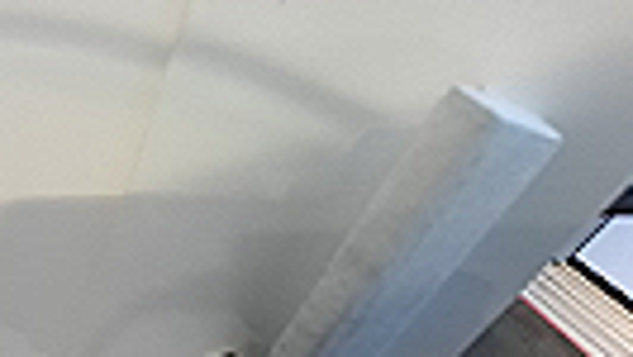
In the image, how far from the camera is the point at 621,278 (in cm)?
307.8

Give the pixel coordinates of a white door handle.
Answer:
(425, 254)

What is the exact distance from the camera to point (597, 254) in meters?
3.23

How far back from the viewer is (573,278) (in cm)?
305.2

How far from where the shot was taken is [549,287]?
274.3 centimetres

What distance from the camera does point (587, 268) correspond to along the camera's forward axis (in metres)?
3.21
